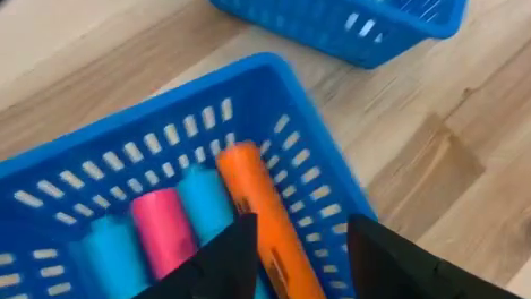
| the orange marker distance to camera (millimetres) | 129 |
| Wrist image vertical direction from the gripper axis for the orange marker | down |
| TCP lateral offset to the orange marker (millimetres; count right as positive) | -9 |
